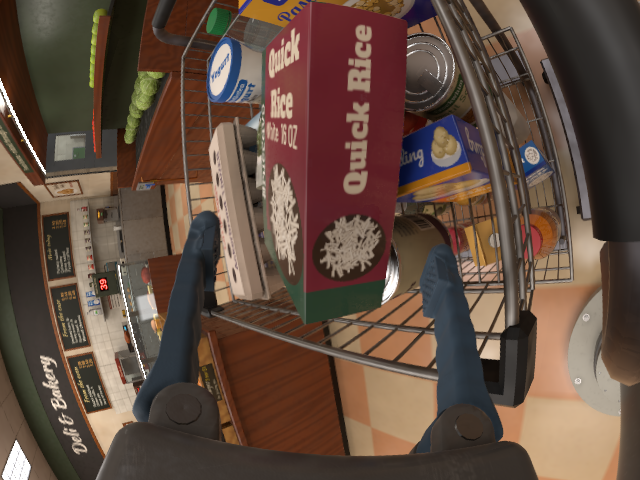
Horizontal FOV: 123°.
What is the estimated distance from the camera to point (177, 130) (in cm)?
147.3

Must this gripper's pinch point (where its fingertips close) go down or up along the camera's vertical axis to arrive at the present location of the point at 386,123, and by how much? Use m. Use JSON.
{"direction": "up", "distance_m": 0.077}

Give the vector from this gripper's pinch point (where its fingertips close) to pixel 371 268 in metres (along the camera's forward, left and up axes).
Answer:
(0.032, -0.034, -0.014)

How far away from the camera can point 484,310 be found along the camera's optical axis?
101.9cm

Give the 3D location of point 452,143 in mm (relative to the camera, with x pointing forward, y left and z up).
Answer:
(169, -84, 61)

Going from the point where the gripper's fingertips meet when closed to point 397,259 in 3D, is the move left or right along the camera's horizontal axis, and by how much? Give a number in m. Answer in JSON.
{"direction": "right", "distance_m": 0.065}

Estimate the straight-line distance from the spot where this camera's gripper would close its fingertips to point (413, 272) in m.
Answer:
0.132

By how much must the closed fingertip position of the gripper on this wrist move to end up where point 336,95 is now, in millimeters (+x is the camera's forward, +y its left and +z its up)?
(-25, -6, 86)

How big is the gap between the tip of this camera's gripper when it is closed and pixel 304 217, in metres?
0.023

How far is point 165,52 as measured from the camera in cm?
94.9

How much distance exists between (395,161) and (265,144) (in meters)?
0.139

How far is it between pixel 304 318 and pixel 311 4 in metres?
0.200

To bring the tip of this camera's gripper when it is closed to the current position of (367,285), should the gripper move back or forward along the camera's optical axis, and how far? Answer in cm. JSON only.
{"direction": "forward", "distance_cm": 3.7}

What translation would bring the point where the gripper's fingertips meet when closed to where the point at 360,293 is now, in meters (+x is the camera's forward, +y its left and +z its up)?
(0.038, -0.027, -0.033)

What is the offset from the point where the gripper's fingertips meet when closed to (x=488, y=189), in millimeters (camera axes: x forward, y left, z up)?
(85, -166, 57)

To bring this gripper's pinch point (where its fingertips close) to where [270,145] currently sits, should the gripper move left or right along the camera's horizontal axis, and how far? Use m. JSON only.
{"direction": "left", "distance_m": 0.046}

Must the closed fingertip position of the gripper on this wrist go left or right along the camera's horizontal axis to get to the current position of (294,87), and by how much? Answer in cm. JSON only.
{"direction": "left", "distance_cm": 1.9}

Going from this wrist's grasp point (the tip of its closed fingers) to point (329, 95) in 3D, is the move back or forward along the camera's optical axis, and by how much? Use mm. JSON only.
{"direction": "back", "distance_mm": 26}

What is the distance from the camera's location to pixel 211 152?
486 millimetres

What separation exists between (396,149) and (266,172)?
14.0 cm
